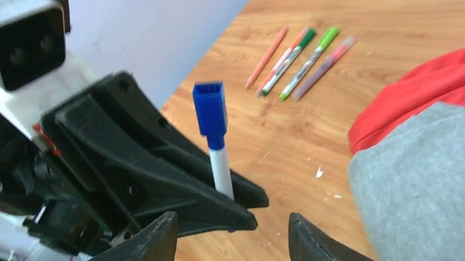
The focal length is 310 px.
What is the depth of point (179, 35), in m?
0.743
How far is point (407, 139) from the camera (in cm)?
28.1
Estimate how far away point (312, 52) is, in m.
0.496
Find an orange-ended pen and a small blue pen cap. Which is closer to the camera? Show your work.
Orange-ended pen: at (279, 38), depth ≈ 56.8 cm
Small blue pen cap: at (208, 94), depth ≈ 13.9 cm
Depths: 13.9 < 56.8
Closer to the camera: small blue pen cap
